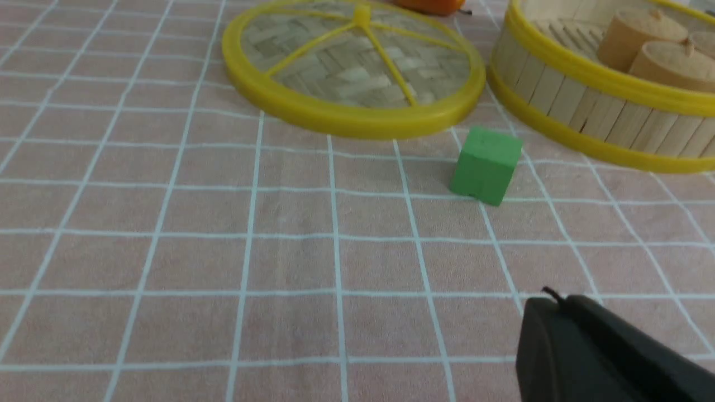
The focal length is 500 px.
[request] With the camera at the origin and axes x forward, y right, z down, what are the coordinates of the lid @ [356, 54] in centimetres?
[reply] (39.5, -0.3, -11.9)
